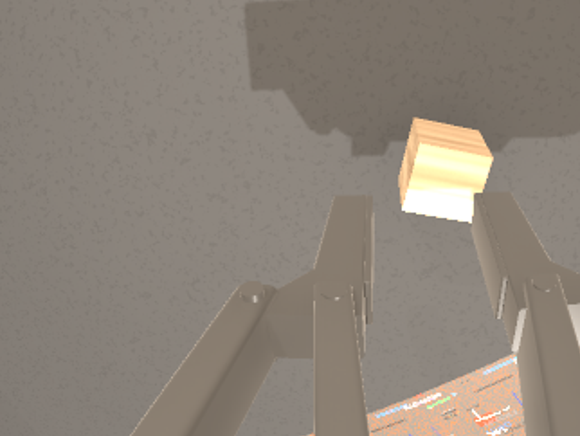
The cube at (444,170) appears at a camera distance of 13 centimetres.
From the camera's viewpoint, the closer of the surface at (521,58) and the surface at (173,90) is the surface at (521,58).
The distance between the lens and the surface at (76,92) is 16 centimetres.
